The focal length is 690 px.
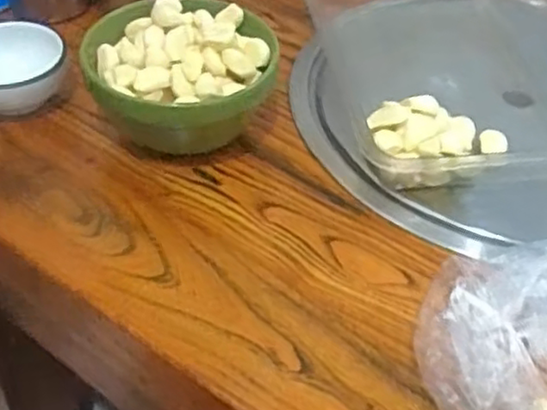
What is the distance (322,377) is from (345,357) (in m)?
0.022

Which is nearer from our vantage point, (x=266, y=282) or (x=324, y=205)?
(x=266, y=282)

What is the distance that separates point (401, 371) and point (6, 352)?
0.458 meters

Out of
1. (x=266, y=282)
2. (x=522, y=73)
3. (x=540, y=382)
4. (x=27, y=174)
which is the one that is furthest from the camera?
(x=522, y=73)

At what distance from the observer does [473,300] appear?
440 mm

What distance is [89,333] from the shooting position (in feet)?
1.584

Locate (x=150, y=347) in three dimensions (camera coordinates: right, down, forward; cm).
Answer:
(-7.9, 9.2, 43.4)

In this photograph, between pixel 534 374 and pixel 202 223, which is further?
pixel 202 223

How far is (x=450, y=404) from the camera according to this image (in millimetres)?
413

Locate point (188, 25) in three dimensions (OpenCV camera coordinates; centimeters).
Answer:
(-6.9, -14.5, 55.6)

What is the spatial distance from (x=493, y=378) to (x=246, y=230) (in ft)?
0.656

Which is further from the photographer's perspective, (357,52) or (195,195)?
(357,52)

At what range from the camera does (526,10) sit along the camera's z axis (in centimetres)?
71.4

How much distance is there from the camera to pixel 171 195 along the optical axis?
0.527 m

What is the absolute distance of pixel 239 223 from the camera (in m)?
0.515

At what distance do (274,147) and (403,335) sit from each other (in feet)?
0.671

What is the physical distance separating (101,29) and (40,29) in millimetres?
74

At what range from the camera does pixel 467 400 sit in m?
0.396

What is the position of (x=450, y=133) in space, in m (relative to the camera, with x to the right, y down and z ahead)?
(0.138, -0.055, 0.547)

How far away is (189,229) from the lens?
50.5 centimetres

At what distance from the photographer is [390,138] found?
52.6 cm

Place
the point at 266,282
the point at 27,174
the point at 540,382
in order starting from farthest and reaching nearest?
1. the point at 27,174
2. the point at 266,282
3. the point at 540,382

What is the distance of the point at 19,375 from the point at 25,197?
0.941 feet
